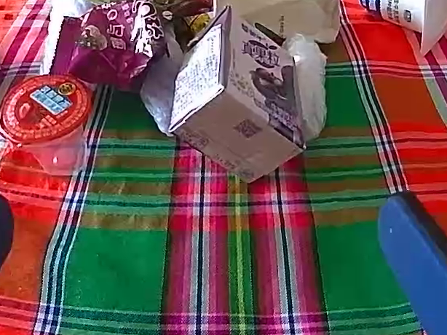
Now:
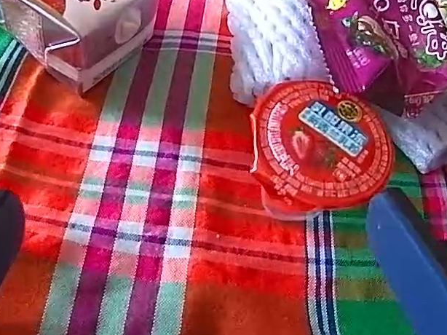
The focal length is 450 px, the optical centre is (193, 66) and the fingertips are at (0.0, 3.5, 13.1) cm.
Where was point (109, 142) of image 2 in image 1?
out of view
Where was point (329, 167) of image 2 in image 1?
[36, 121]
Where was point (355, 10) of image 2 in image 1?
[88, 23]
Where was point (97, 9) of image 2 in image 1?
out of view
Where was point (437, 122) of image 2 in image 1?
[166, 92]
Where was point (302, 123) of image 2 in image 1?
[29, 99]
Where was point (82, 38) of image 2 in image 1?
out of view
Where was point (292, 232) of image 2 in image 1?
[59, 182]
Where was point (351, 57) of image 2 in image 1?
[73, 54]
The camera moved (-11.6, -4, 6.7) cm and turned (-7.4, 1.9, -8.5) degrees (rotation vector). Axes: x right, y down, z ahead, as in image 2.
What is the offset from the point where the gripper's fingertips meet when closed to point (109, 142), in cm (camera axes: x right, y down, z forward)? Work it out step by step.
In image 1: out of view, so can't triangulate
Estimated depth ~ 16.9 cm
Right of the camera = (x - centre x) * depth / focal length = (109 - 193) * 16.9 / 450 = -3.2 cm
Down from the camera = (y - centre y) * depth / focal length = (142 - 66) * 16.9 / 450 = 2.9 cm
Offset = (right, down, depth) - fingertips = (-3.2, 2.9, 16.9) - (0.0, 3.5, 13.1) = (-3.2, -0.6, 3.8) cm
If I closed now, would that point be between the fingertips? no
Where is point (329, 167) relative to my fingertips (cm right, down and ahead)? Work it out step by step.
In image 1: (36, 121)
Lens distortion: small
With the camera's turn undone = (36, 121) rotated by (7.4, -1.9, 8.5) degrees = (18, 38)
Disparity in x = 18 - 329 = -311 px
Pixels from centre = 18 - 193 = -175 px
Depth = (focal length * move right - pixels from centre * move ahead) / disparity = (450 * (-11.6) - (-175) * 6.7) / (-311) = (-5220 - (-1172.5)) / (-311) = -4047.5 / (-311) = 13.0 cm
Right of the camera ~ 4.1 cm
Down from the camera ~ 3.1 cm
Offset = (right, down, depth) - fingertips = (4.1, 3.1, 13.0) - (0.0, 3.5, 13.1) = (4.1, -0.4, -0.1) cm
If I closed now, would that point be between the fingertips? maybe
